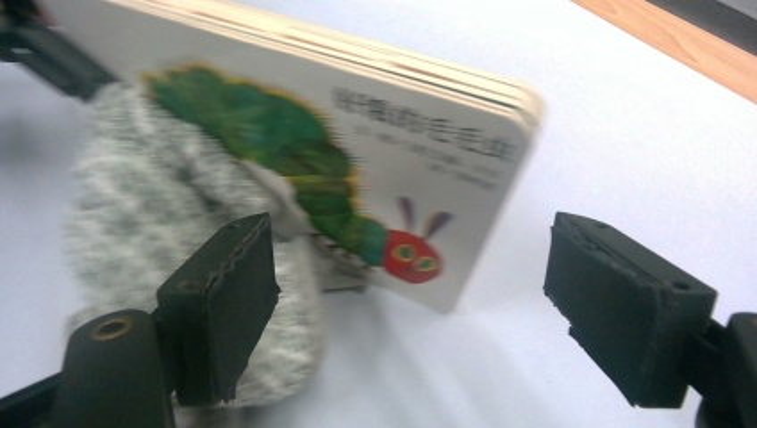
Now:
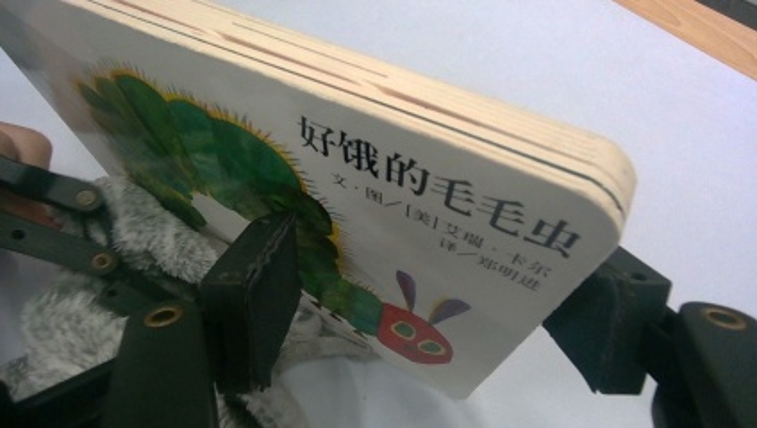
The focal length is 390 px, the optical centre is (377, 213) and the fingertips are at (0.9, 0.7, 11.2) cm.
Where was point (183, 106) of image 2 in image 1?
[244, 87]
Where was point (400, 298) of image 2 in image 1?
[401, 221]
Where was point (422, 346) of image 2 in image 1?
[418, 265]
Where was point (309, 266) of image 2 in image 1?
[326, 208]
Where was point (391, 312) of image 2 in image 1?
[394, 238]
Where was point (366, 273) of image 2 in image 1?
[377, 204]
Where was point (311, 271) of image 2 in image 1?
[331, 214]
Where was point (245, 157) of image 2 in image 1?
[287, 122]
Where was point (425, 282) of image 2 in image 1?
[420, 202]
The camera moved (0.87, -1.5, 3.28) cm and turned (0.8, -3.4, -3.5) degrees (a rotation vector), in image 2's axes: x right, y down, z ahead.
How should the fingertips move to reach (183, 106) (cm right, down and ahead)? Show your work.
Same point in image 1: (244, 87)
Lens distortion: small
With the camera's turn undone = (244, 87) rotated by (-0.8, 3.4, 3.5) degrees = (277, 88)
Shift in x = 277 − 183 = 94 px
Pixels from centre = 277 − 377 = -100 px
Depth = (focal length × move right − pixels from centre × move ahead) ÷ shift = (390 × 0.87 − (-100) × 3.28) ÷ 94 = (339.3 − (-328)) ÷ 94 = 667.3 ÷ 94 = 7.1 cm
Right of the camera = (x − centre x) × depth ÷ focal length = (183 − 377) × 7.1 ÷ 390 = -3.5 cm
Down from the camera = (y − centre y) × depth ÷ focal length = (106 − 213) × 7.1 ÷ 390 = -1.9 cm
Offset = (right, down, depth) − fingertips = (-3.5, -1.9, 7.1) − (0.9, 0.7, 11.2) = (-4.4, -2.6, -4.1) cm
Between the fingers? no
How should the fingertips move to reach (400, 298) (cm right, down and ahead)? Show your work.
Same point in image 1: (401, 221)
Lens distortion: small
With the camera's turn undone = (401, 221) rotated by (-0.8, 3.4, 3.5) degrees = (424, 229)
Shift in y = 229 − 298 = -69 px
Pixels from centre = 229 − 213 = 16 px
Depth = (focal length × move down − pixels from centre × move ahead) ÷ shift = (390 × (-1.5) − 16 × 3.28) ÷ (-69) = (-585 − 52.48) ÷ (-69) = -637.48 ÷ (-69) = 9.2 cm
Right of the camera = (x − centre x) × depth ÷ focal length = (400 − 377) × 9.2 ÷ 390 = 0.5 cm
Down from the camera = (y − centre y) × depth ÷ focal length = (298 − 213) × 9.2 ÷ 390 = 2.0 cm
Offset = (right, down, depth) − fingertips = (0.5, 2.0, 9.2) − (0.9, 0.7, 11.2) = (-0.4, 1.3, -2.0) cm
Between the fingers? yes
